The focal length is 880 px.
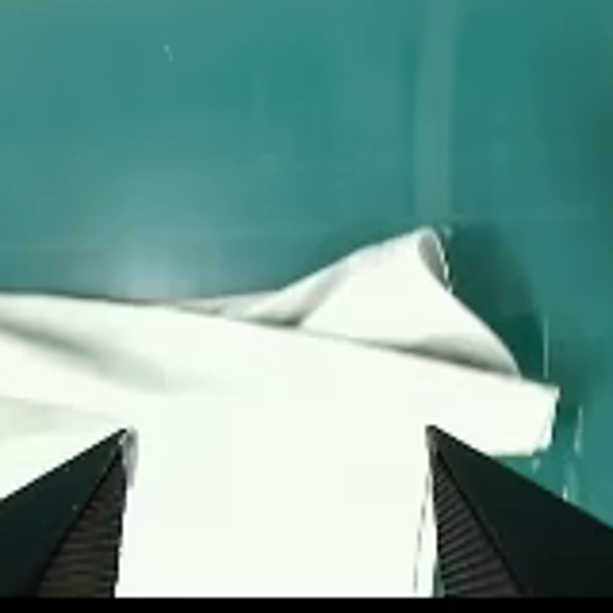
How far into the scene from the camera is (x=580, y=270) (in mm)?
397

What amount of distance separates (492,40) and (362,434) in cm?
18.8

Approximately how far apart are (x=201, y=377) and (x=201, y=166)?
4.06 inches

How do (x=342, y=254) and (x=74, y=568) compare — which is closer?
(x=74, y=568)

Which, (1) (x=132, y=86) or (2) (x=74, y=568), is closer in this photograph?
(2) (x=74, y=568)

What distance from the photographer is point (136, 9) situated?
434 mm

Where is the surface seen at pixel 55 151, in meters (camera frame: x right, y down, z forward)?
(-0.128, -0.079, 0.440)

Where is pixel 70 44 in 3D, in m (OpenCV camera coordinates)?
(-0.119, -0.133, 0.439)

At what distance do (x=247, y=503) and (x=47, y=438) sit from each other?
0.343 ft

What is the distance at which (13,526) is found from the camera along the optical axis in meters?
0.12

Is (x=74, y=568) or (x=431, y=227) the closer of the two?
(x=74, y=568)

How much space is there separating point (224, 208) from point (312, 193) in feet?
0.14

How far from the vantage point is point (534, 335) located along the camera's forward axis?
1.306ft

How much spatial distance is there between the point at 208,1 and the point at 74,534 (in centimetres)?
35.1

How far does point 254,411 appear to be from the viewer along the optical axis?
41.2 cm

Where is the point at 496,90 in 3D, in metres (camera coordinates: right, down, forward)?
(0.085, -0.098, 0.407)

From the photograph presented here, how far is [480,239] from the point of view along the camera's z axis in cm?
40.4

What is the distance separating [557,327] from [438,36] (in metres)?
0.14

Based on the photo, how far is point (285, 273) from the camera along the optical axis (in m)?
0.42

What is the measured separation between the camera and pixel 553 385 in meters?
0.40

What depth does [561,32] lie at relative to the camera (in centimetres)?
40.4
